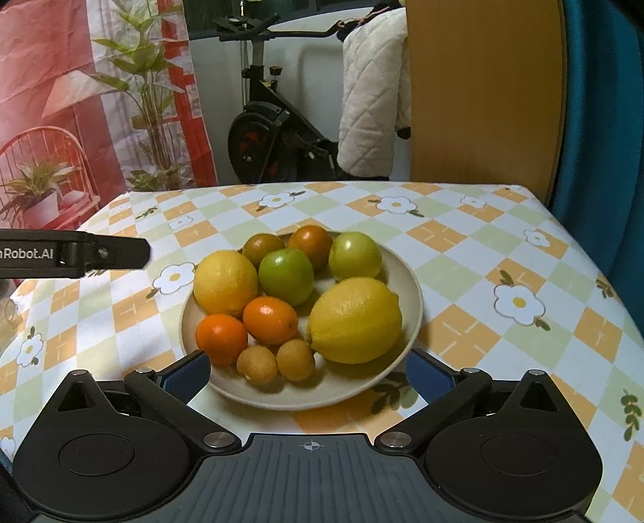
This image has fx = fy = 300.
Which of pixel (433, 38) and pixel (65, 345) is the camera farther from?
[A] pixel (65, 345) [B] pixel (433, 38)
[B] pixel (433, 38)
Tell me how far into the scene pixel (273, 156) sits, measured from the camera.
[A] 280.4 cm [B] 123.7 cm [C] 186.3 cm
[B] 123.7 cm
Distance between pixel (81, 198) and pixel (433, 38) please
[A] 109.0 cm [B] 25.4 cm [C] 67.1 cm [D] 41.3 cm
[A] 109.0 cm
